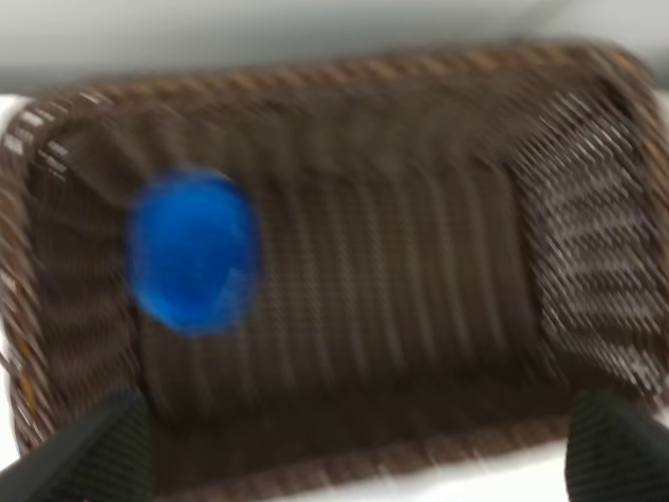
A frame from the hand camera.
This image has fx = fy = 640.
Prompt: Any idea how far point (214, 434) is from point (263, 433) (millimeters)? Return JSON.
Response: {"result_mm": 27}

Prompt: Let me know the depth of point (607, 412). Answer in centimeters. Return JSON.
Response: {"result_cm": 10.6}

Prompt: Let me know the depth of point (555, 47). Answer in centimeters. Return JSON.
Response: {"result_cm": 29.2}

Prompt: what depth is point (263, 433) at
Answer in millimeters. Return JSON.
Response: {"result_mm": 324}

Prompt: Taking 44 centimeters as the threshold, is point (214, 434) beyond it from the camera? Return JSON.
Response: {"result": false}

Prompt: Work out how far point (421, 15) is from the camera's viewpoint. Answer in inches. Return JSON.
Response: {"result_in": 14.9}

